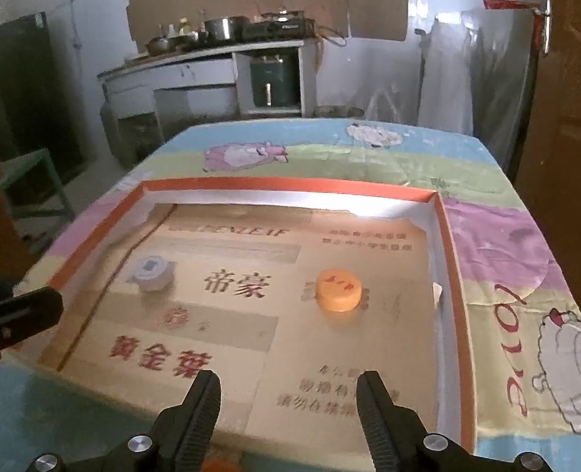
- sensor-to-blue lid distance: not found
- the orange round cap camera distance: 20.8 cm
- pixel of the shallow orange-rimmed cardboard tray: <451, 267>
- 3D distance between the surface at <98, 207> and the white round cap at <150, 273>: 20.7 cm
